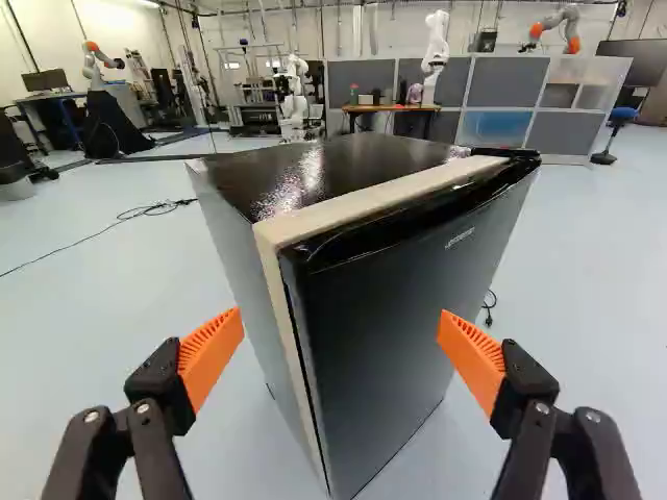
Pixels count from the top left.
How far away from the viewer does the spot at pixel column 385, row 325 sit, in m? 0.319 m
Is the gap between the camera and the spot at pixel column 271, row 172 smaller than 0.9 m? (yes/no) Yes
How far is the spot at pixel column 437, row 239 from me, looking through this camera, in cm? 29.8 cm
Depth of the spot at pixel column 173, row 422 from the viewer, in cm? 10.8 cm
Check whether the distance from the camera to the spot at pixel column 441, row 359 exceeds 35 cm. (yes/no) Yes
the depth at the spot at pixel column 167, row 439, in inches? 3.5 in
